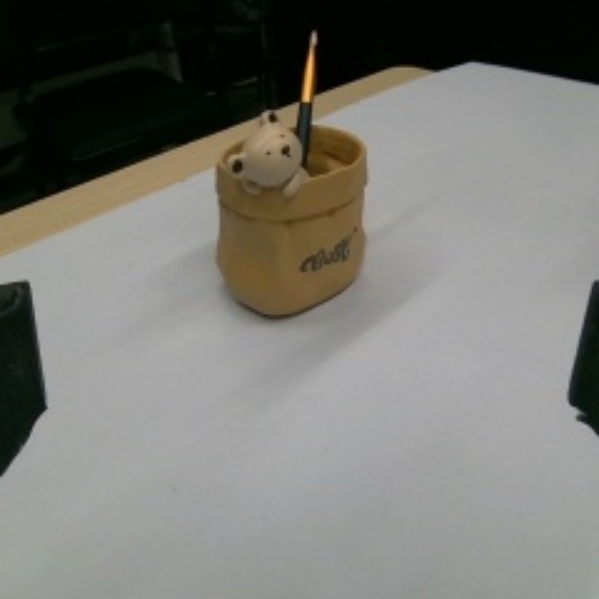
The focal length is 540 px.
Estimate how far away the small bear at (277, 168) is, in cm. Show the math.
Actual size ≈ 3.1 cm
Edge pixels: (248, 139), (297, 188)
Size in pixels = √((297 - 248)² + (188 - 139)²) = 69 px
Distance from the camera = focal length · actual size / size in pixels = 540 · 3.1 / 69 = 24.3 cm
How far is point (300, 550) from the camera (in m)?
0.196
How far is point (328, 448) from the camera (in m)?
0.229
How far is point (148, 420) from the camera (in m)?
0.247
